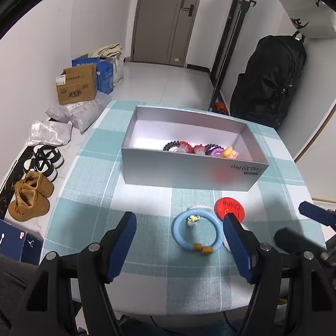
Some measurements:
Query: I need the actual distance from the teal checked tablecloth at <143, 261> to the spot at pixel <200, 167>, not the on-screen one. Measure in inches. Number only.
Result: 4.7
Query: How far is it from the spot at pixel <250, 150> over to the spot at pixel <270, 278>? Measure in inches. Number only.
Result: 8.1
Query: Which is farther from the spot the photo was taken from, the teal checked tablecloth at <143, 261> or the spot at pixel <200, 167>?
Result: spot at pixel <200, 167>
Query: Looking at this photo, what's the depth of the spot at pixel <270, 278>? Measure in inches. Number only.
Result: 1.8
Query: How far do you reckon the spot at pixel <242, 212> is from the spot at pixel <105, 134>? Measure in inches. Number only.
Result: 9.8
